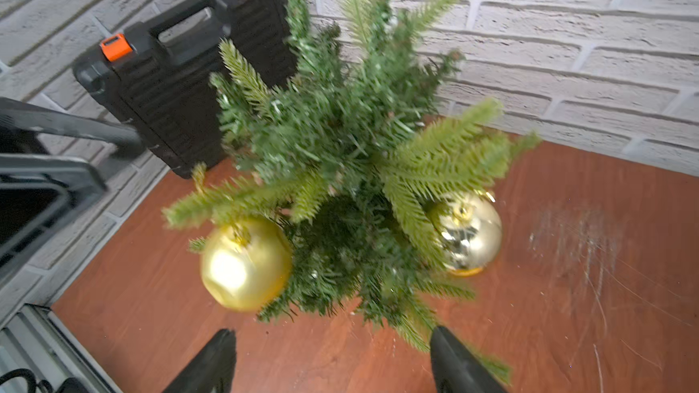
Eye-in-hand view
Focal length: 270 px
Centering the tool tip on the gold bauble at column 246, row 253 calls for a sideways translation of 0.051 m to the left.
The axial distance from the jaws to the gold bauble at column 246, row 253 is 0.059 m.
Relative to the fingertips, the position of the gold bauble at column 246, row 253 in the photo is higher.
